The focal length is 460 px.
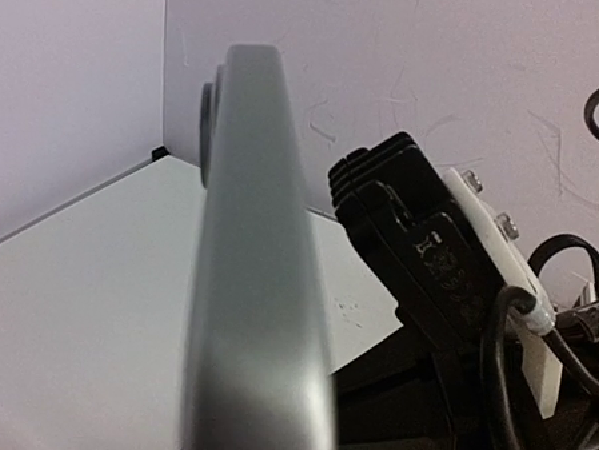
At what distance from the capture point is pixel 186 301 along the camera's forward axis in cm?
45.3

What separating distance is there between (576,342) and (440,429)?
0.055 m

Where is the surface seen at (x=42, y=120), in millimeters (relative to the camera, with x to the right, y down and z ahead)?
(-353, -141, 542)

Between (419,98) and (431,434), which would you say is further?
(419,98)

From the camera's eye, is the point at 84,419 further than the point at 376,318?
No

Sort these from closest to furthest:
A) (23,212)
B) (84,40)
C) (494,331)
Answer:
(494,331) < (23,212) < (84,40)

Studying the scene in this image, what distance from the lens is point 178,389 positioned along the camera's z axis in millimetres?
367

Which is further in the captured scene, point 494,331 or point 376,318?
point 376,318

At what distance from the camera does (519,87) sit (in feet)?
1.643

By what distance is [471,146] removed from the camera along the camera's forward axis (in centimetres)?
56.3

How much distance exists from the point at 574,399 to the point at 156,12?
0.742 metres

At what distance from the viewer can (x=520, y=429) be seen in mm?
110

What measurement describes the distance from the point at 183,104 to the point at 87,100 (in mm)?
186

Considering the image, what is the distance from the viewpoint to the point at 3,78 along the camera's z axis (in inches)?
17.99

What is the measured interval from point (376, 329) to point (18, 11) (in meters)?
0.560

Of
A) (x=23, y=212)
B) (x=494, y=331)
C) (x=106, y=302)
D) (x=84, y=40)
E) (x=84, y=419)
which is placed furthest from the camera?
(x=84, y=40)

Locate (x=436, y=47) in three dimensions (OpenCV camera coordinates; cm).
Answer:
(17.8, -21.8, 52.5)

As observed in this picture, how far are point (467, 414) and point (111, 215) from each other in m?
0.516

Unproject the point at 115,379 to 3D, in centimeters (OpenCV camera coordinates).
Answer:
(-15.8, 13.9, 36.1)

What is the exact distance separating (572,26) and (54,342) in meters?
0.656

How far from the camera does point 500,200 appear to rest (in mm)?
578

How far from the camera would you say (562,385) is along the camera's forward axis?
12.0 centimetres

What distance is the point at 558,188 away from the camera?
53.1 centimetres
